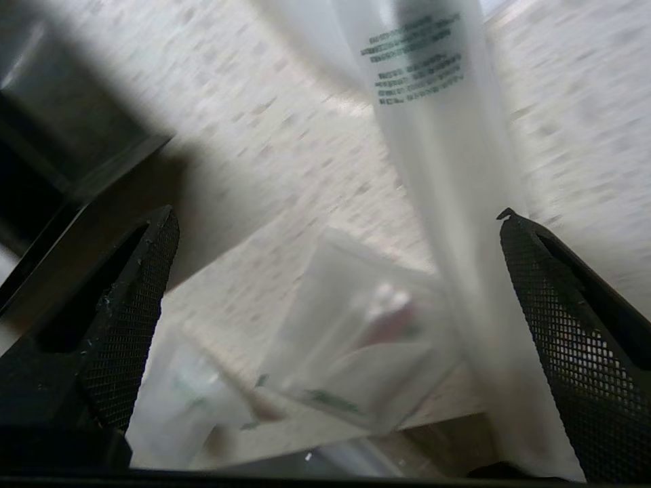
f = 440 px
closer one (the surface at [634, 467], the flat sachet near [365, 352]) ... The surface at [634, 467].
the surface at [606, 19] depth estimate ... 10.4 centimetres.
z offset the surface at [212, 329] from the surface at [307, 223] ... 5.3 centimetres.
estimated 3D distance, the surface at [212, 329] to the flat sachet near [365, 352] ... 7.8 centimetres.
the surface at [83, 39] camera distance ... 14.6 centimetres.
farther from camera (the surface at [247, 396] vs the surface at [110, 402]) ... The surface at [247, 396].
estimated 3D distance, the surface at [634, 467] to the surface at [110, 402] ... 9.5 centimetres.
